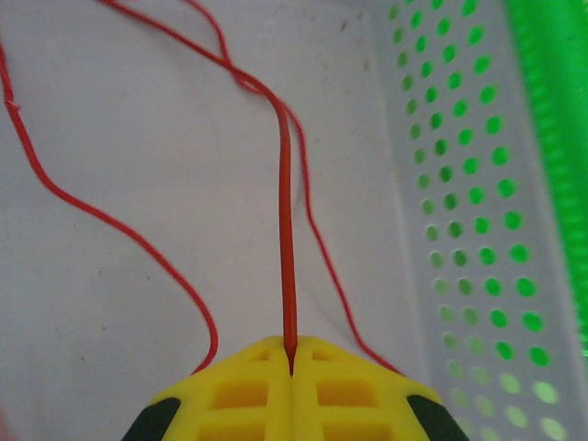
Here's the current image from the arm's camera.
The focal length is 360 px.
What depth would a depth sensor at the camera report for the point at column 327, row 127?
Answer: I'd say 20.5 cm.
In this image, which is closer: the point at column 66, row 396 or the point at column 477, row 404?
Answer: Going with the point at column 66, row 396.
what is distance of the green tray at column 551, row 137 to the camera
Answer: It's 14.3 cm away.
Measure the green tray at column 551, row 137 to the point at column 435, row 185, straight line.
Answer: approx 6.0 cm
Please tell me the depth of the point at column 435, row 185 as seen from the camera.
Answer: The point at column 435, row 185 sits about 19.5 cm away.
